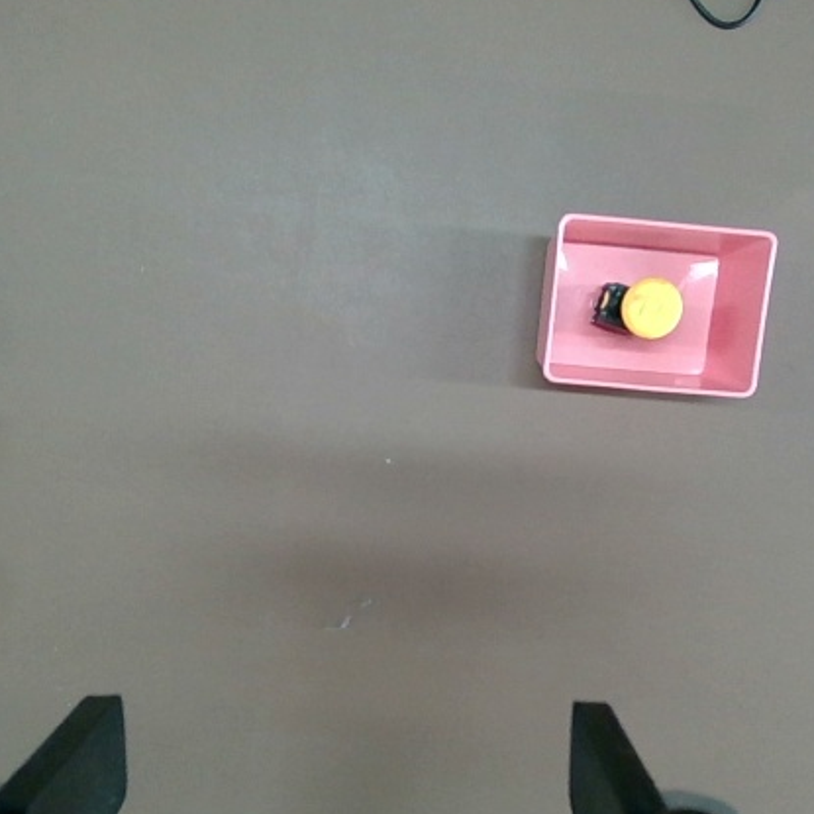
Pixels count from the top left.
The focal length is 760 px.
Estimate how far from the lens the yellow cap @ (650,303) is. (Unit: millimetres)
490
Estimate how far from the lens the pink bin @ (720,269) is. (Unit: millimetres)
553
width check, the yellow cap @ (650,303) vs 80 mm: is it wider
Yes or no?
No
